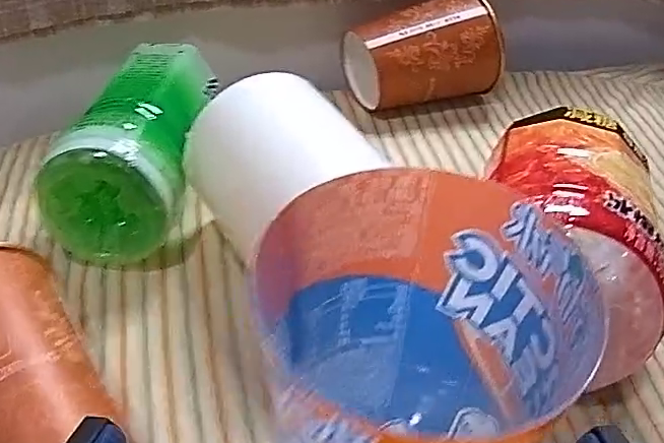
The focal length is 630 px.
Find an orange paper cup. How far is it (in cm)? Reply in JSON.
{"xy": [440, 48], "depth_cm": 35.4}
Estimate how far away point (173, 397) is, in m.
0.232
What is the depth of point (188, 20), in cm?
35.3
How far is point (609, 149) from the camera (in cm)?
23.2
